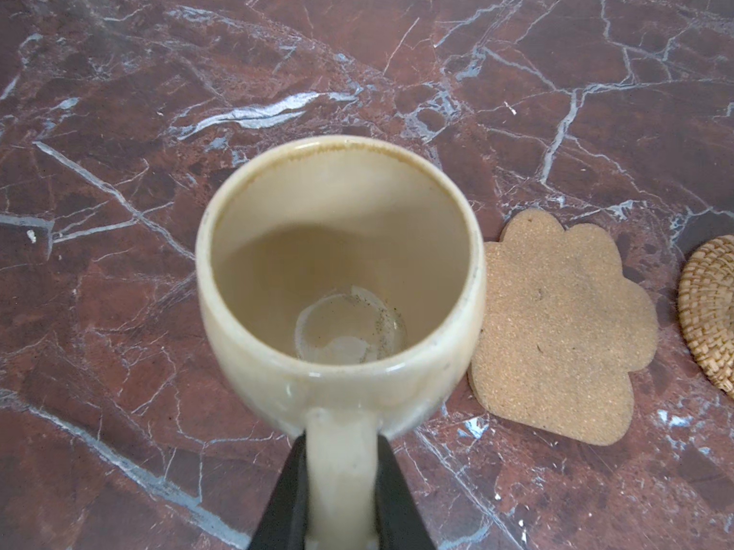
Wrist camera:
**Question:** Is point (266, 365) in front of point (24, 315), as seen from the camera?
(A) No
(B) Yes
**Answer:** B

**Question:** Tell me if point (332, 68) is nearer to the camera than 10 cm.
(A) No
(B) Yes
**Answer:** A

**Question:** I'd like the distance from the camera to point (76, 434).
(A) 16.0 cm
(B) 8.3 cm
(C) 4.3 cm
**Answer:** A

